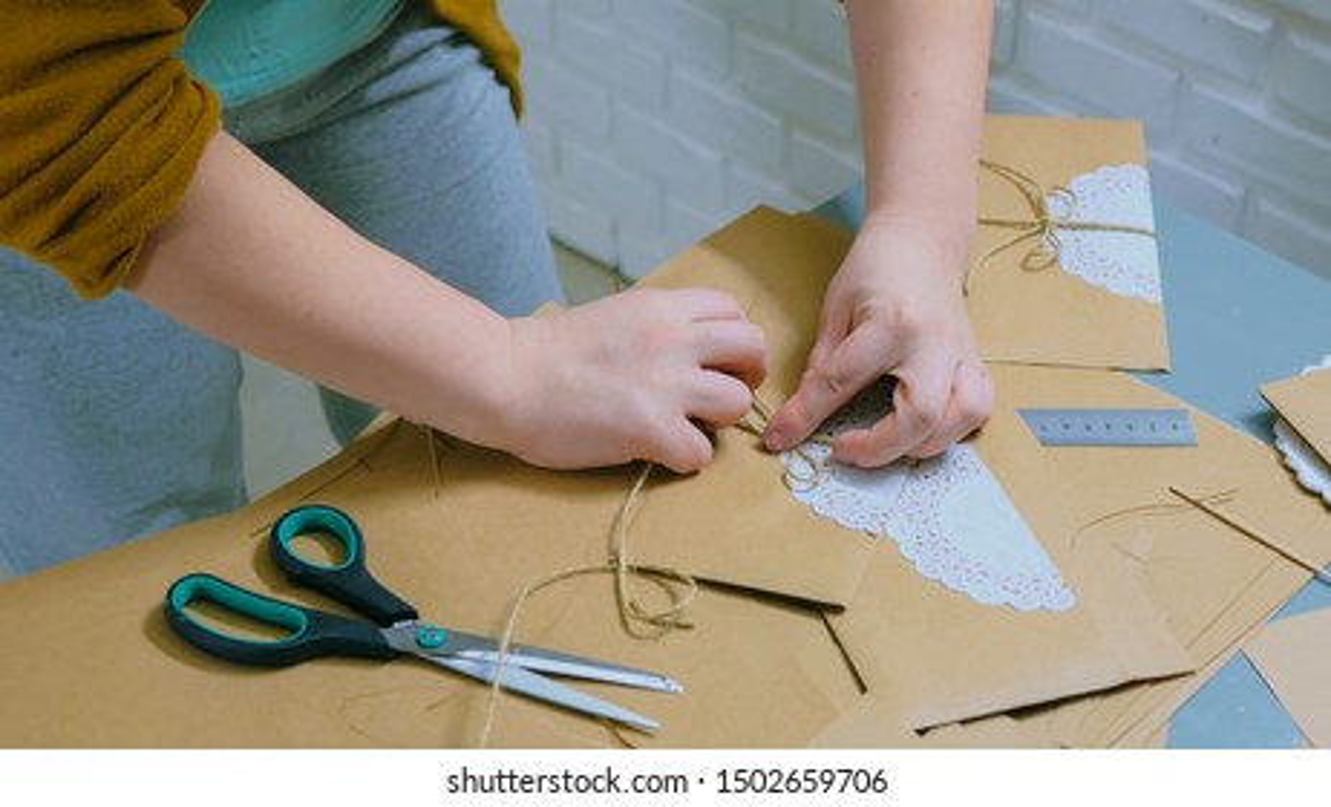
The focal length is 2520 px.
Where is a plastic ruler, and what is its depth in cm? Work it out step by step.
Pixel: (1110, 427)
Opposite edges: (1027, 425), (1194, 433)
Size in pixels = √((1194 - 1027)² + (433 - 425)²) = 167 px
True size ≈ 8.4 cm
Distance from the camera = focal length × true size / size in pixels = 2520 × 8.4 / 167 = 126.8 cm
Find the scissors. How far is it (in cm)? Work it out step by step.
Pixel: (384, 626)
Opposite edges: (177, 580), (678, 690)
Size in pixels = √((678 - 177)² + (690 - 580)²) = 513 px
True size ≈ 23.6 cm
Distance from the camera = focal length × true size / size in pixels = 2520 × 23.6 / 513 = 115.9 cm
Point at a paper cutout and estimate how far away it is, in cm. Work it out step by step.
Pixel: (931, 514)
Opposite edges: (808, 442), (1076, 600)
Size in pixels = √((1076 - 808)² + (600 - 442)²) = 311 px
True size ≈ 15.1 cm
Distance from the camera = focal length × true size / size in pixels = 2520 × 15.1 / 311 = 122.4 cm
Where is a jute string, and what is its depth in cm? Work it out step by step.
Pixel: (643, 572)
Opposite edges: (479, 742), (822, 433)
Size in pixels = √((822 - 479)² + (742 - 433)²) = 462 px
True size ≈ 21.5 cm
Distance from the camera = focal length × true size / size in pixels = 2520 × 21.5 / 462 = 117.3 cm
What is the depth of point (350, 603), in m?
1.176
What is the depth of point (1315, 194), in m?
1.640
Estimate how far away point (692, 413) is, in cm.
123.4
